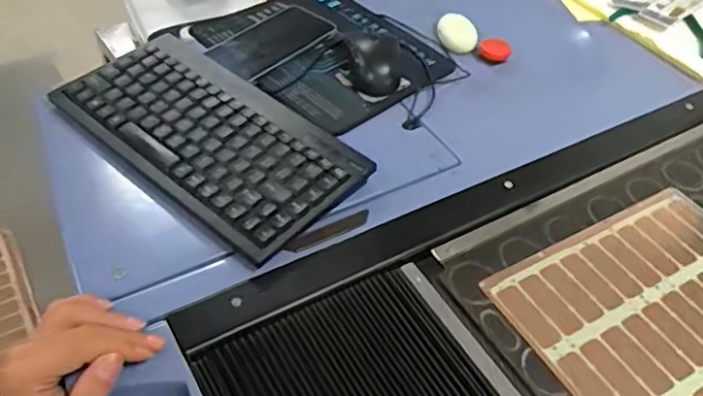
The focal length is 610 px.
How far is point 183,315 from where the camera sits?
1.486 ft

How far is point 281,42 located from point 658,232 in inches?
17.36

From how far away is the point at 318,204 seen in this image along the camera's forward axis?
1.685ft

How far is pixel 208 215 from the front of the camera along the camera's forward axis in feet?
1.640

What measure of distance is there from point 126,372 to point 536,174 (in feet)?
1.349

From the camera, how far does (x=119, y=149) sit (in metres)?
0.553

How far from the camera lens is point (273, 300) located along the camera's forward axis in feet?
1.535

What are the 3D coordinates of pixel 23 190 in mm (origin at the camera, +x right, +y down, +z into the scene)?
(-608, -14, 1129)

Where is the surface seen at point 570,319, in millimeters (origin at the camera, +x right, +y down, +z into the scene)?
(174, 97, 483)

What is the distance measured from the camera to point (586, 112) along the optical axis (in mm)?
672

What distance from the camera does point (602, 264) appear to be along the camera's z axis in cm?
52.5

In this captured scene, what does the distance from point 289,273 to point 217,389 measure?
10.5cm

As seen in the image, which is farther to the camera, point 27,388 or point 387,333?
point 387,333

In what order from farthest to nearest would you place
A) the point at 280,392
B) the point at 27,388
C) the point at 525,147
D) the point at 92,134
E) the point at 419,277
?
the point at 525,147 > the point at 92,134 > the point at 419,277 > the point at 280,392 > the point at 27,388

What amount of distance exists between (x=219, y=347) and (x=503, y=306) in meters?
0.223

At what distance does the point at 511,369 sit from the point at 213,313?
226 mm

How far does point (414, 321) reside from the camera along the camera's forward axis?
0.465 meters

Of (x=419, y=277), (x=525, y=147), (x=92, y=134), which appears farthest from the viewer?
(x=525, y=147)

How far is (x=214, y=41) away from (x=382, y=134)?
0.242m

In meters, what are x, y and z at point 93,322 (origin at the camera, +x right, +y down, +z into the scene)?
(-0.179, 0.087, 0.422)

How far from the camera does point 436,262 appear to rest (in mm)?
513

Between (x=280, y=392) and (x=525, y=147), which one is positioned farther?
(x=525, y=147)

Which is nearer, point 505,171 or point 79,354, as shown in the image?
point 79,354
